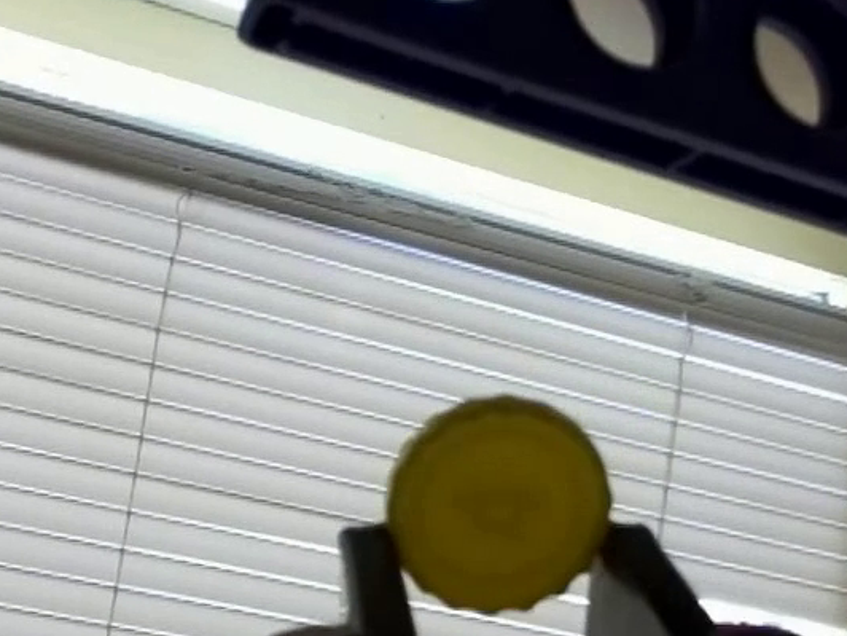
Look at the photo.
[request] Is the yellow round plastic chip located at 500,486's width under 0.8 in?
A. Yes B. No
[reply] B
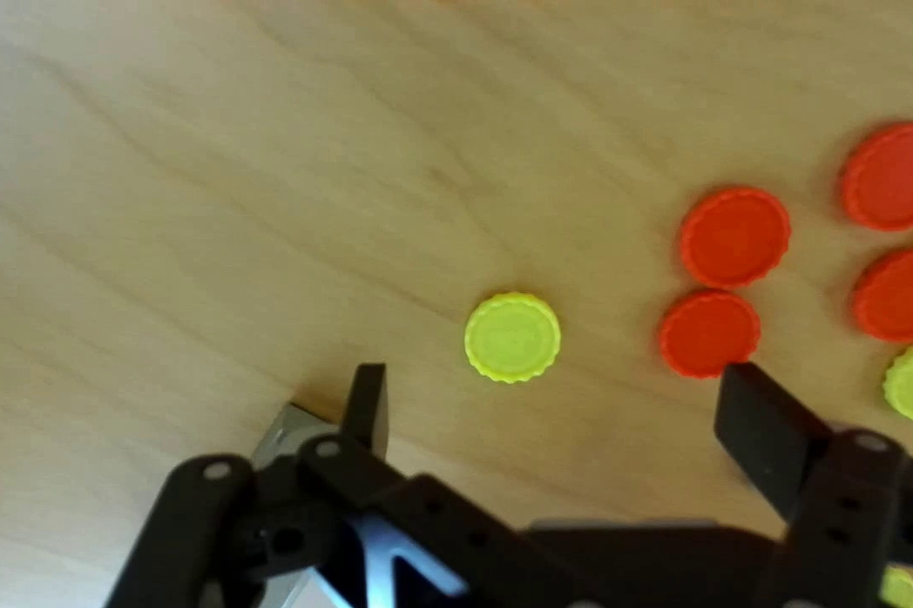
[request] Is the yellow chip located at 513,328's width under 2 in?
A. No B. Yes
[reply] B
